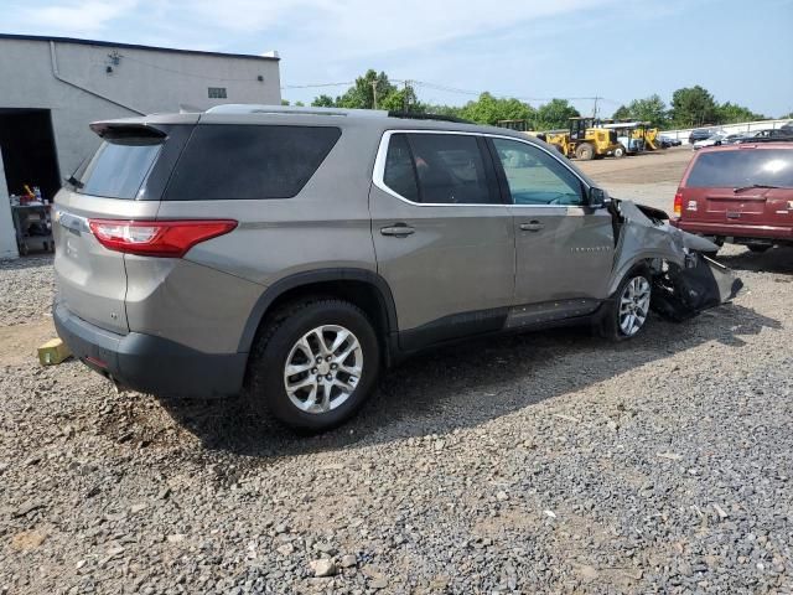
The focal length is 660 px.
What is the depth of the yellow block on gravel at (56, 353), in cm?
498.8
